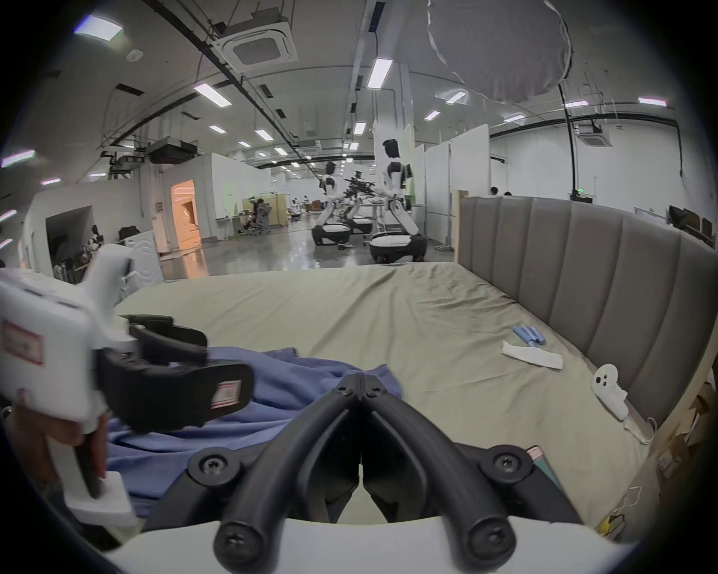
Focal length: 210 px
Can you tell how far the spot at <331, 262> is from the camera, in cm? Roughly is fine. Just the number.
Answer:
283
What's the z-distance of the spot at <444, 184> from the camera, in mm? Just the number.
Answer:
2980
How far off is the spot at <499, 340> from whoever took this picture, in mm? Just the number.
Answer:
426
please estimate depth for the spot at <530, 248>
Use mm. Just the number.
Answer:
508
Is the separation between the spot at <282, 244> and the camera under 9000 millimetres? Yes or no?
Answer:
Yes.
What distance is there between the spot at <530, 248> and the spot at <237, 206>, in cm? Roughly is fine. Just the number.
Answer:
852
